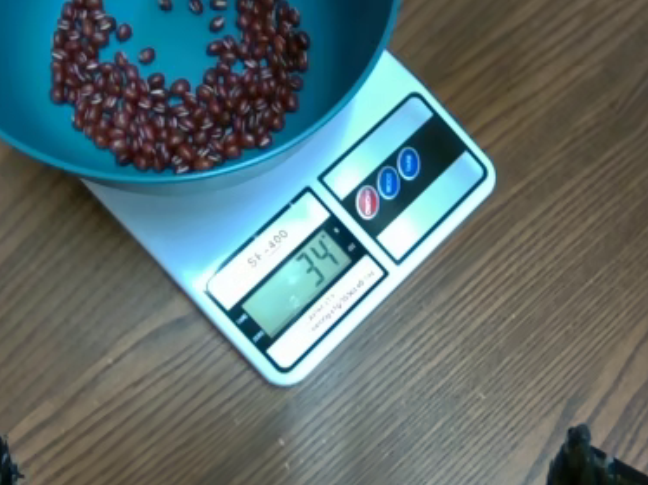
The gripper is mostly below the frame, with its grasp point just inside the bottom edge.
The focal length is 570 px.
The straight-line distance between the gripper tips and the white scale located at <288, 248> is 168 millimeters.
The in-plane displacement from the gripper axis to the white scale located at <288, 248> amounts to 1 millimeter to the right and 33 millimeters down.
